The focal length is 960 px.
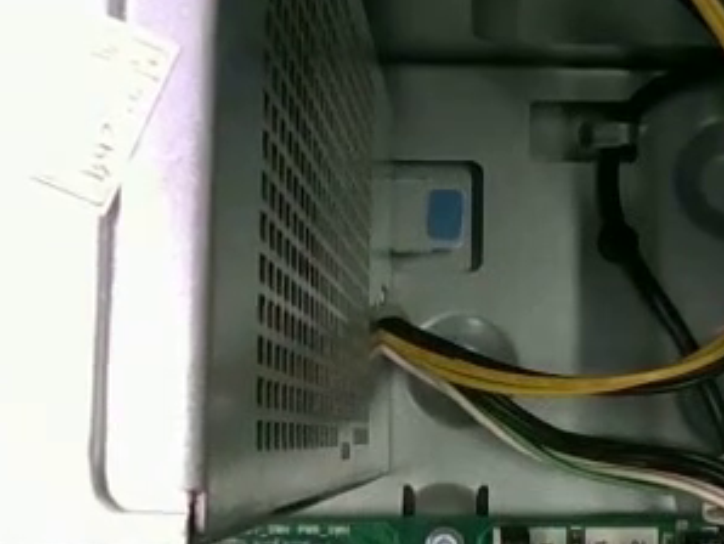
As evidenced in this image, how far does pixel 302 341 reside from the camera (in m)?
0.123

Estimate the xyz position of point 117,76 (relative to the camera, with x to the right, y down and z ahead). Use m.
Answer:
(-0.019, -0.015, 0.083)

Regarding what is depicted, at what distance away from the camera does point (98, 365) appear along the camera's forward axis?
0.079 metres

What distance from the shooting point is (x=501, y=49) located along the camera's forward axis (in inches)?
9.00

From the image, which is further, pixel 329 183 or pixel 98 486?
pixel 329 183

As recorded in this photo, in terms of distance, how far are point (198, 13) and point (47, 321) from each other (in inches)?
1.10

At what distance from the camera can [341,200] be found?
0.155 m

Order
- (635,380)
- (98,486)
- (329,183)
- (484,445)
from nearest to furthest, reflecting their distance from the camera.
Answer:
1. (98,486)
2. (329,183)
3. (635,380)
4. (484,445)

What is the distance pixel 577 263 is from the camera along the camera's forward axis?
0.228 meters

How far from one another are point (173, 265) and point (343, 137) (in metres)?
0.082

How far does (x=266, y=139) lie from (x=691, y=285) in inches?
5.90

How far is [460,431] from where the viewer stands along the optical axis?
0.223m

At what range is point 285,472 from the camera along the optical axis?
110mm

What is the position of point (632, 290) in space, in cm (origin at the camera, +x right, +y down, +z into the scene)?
(6.5, 0.4, 22.5)

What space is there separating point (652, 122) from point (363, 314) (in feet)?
0.317

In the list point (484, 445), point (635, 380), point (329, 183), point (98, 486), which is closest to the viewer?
point (98, 486)

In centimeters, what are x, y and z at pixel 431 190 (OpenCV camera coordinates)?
(1.7, -1.9, 23.5)

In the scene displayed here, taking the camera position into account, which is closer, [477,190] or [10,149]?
[10,149]

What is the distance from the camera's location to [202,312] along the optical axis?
3.18 inches

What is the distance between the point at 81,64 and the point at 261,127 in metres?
0.022

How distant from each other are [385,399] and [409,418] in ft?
0.038

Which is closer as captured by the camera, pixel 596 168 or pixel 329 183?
pixel 329 183

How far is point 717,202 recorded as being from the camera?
0.227 m
